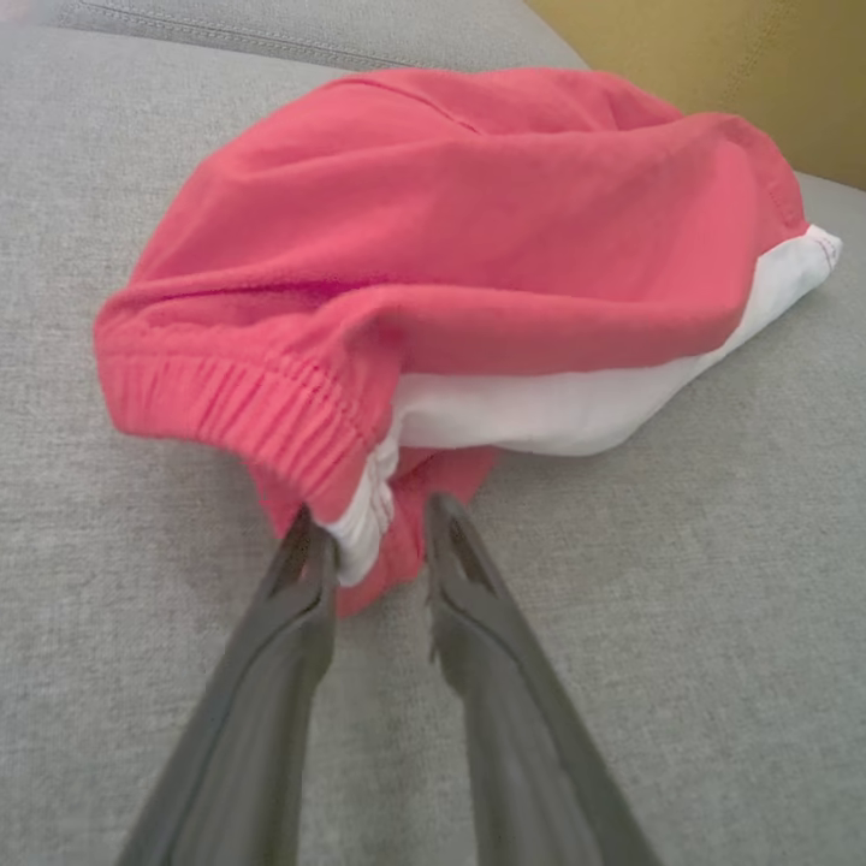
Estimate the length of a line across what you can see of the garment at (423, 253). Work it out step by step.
Real span ≈ 10.2 cm
Edges: (313, 91), (560, 455)
Span in the image = √((560 − 313)² + (455 − 91)²) = 440 px
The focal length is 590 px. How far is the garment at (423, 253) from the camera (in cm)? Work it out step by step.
Distance from the camera = focal length × real span ÷ span in the image = 590 × 10.2 ÷ 440 = 13.7 cm
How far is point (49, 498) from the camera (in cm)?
12.3
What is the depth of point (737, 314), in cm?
15.9
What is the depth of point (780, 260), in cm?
22.7
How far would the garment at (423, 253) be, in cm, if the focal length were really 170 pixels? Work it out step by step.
Distance from the camera = focal length × real span ÷ span in the image = 170 × 10.2 ÷ 440 = 3.9 cm
